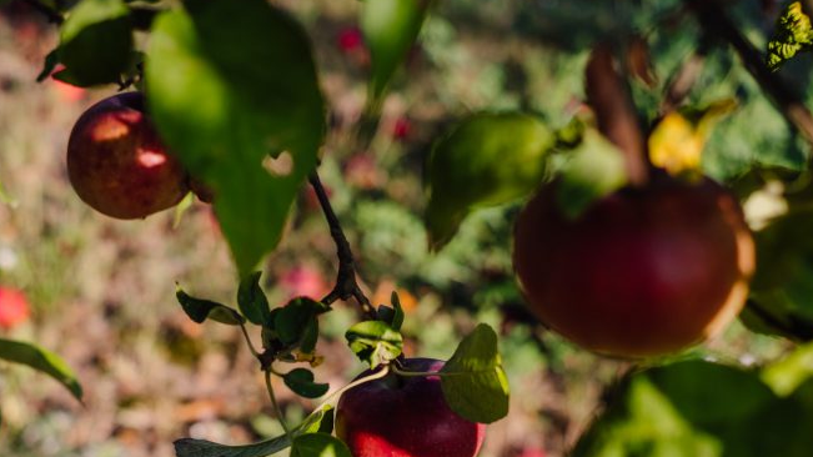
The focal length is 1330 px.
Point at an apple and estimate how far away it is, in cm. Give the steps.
Pixel: (636, 266)
Opposite edges: (515, 271), (753, 261)
Size in the image = sqrt((753 - 515)^2 + (271 - 261)^2) = 238 px
Physical size ≈ 7.1 cm
Distance = focal length * physical size / size in the image = 1330 * 7.1 / 238 = 39.7 cm
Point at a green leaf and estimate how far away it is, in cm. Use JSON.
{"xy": [237, 109], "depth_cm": 38.3}
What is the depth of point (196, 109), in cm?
37.9
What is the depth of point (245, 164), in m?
0.378
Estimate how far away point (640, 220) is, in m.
0.394
